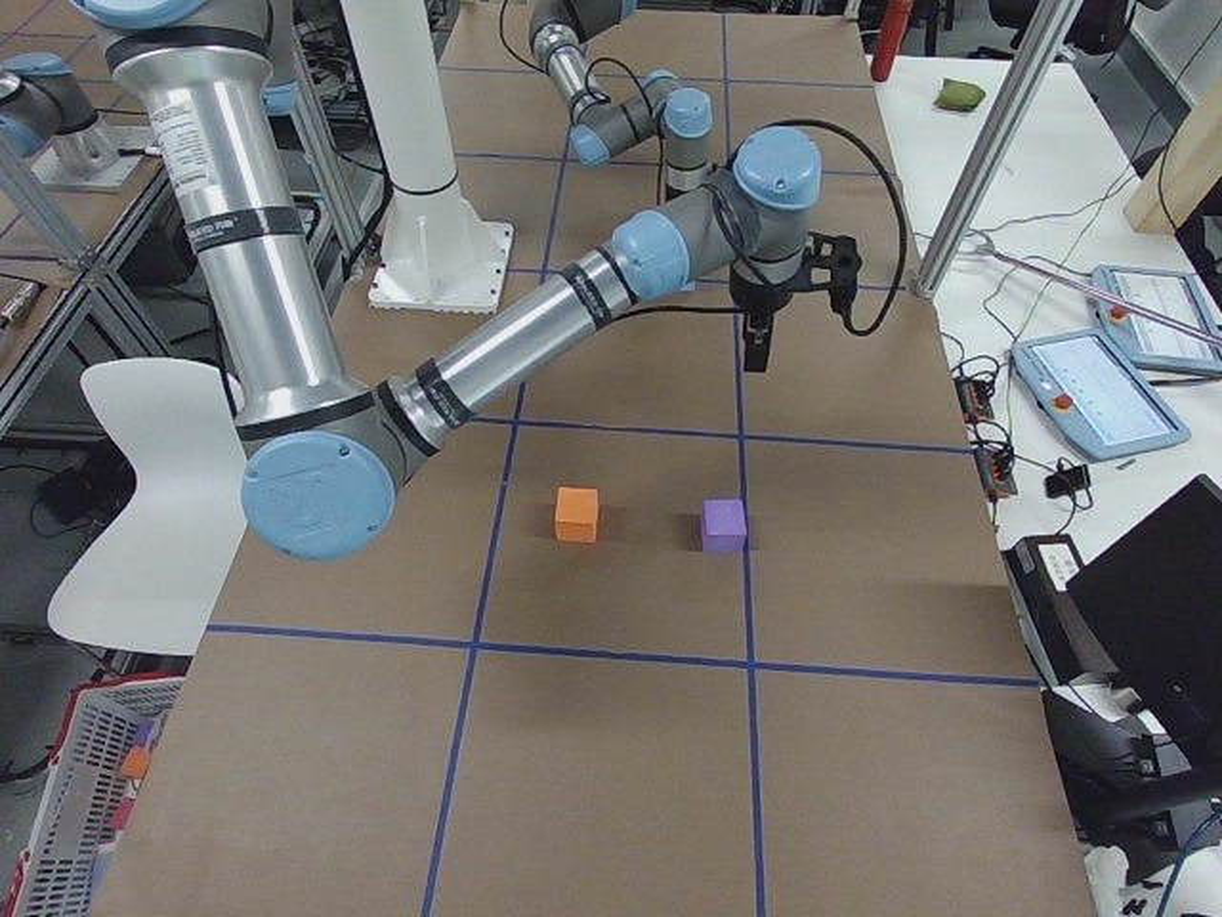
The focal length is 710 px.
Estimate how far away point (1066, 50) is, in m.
1.021
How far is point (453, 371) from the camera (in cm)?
73.9
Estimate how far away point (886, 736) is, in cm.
94.5
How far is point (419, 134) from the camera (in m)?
1.183
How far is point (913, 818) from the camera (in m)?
0.891
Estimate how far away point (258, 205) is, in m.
0.559
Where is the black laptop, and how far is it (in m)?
(1152, 600), 0.869 m
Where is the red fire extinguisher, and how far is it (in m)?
(892, 27), 2.005 m
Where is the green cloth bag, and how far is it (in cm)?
(955, 94), 201.8 cm
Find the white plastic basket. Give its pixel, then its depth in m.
(113, 725), 1.667 m
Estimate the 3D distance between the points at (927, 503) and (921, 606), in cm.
18.5
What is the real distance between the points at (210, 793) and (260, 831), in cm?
8.9
